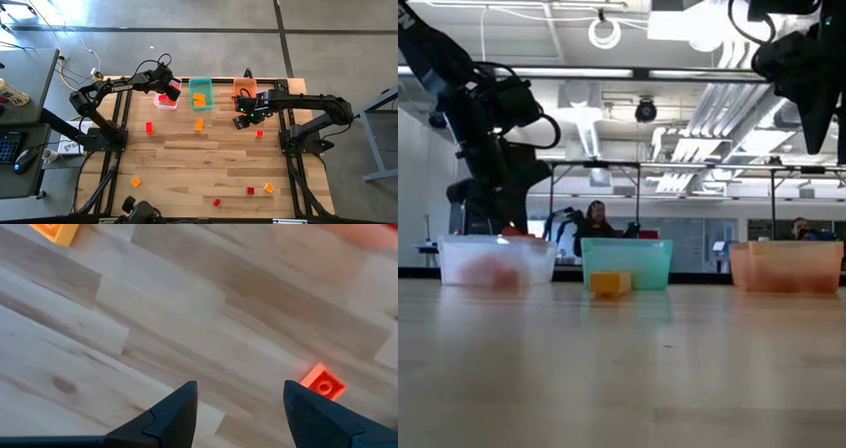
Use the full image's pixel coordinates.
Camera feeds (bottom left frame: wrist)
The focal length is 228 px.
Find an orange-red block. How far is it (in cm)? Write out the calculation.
Position in the image: (322, 381)
Edges: (309, 372), (337, 397)
Size in pixels = √((337 - 309)² + (397 - 372)²) = 38 px
Real size ≈ 3.8 cm
Depth = focal length · real size / size in pixels = 228 · 3.8 / 38 = 22.8 cm
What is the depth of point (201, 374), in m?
0.266
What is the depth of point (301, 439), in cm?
8.8
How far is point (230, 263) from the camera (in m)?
0.236
